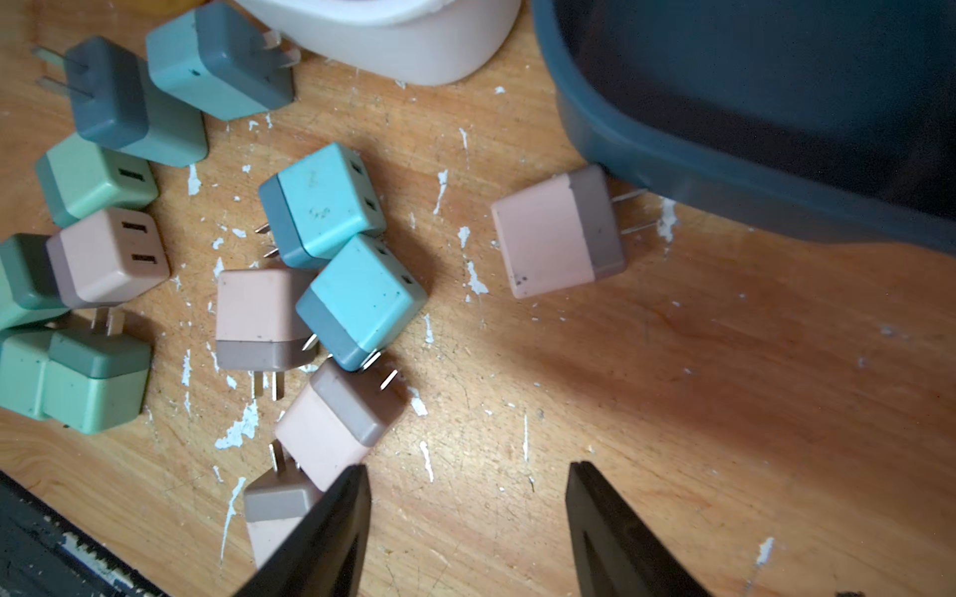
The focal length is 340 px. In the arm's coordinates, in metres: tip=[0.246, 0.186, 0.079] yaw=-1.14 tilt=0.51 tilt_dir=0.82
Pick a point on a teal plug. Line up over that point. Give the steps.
Teal plug: at (91, 177)
Spot straight below the gripper: (499, 404)
Gap right in the picture: about -0.214 m
Gap up in the picture: about 0.106 m
Picture right, in the arm's axes = (cos(yaw), sin(yaw)) = (cos(-1.14), sin(-1.14)) = (0.418, -0.909)
Picture up, in the arm's axes = (-sin(yaw), cos(yaw)) = (0.909, 0.418)
Move = gap right * picture right + gap up * picture up = -0.214 * (0.418, -0.909) + 0.106 * (0.909, 0.418) = (0.007, 0.239) m
Target = tip + move = (0.246, 0.186) + (0.007, 0.239) = (0.253, 0.425) m
Length of the move = sqrt(0.007^2 + 0.239^2) = 0.239 m
Already lined up (within 0.02 m)? 0.239 >= 0.02, so no
